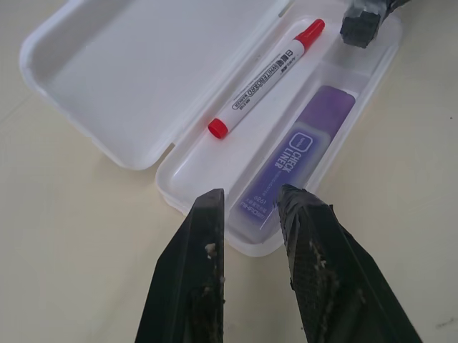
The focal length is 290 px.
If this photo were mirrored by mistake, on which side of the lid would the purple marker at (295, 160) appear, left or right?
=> left
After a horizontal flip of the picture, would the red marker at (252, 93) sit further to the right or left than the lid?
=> left
